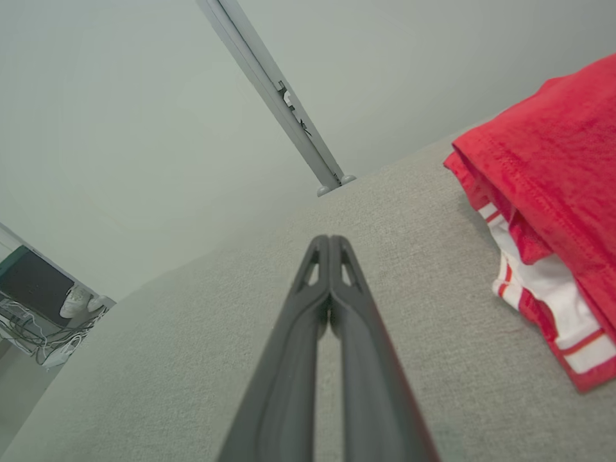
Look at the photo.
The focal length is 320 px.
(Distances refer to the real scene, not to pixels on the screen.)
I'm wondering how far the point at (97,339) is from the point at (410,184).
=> 58 cm
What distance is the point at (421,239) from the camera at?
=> 27 cm
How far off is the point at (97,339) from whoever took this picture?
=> 56 cm
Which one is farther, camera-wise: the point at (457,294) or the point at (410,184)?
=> The point at (410,184)
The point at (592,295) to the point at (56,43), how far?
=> 95 cm
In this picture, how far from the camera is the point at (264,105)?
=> 69 cm
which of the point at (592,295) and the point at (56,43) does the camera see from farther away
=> The point at (56,43)
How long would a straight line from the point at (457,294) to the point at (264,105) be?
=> 61 cm
